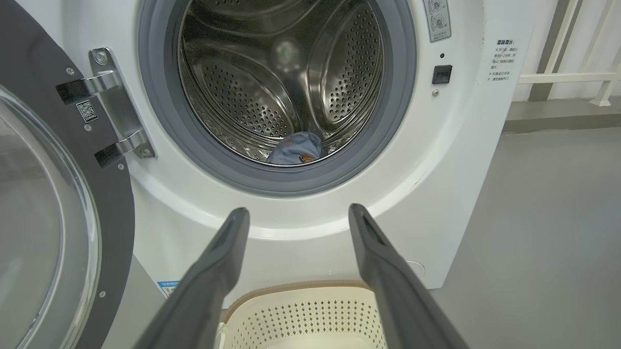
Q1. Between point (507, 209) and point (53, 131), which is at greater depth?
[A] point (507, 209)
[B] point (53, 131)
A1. A

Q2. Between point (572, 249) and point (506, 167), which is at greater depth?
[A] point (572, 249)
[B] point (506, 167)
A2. B

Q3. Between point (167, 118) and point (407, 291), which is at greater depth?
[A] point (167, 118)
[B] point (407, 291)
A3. A

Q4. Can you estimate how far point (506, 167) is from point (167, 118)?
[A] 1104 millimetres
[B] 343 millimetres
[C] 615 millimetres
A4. A

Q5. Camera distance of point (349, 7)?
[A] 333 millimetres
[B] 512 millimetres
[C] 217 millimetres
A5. B

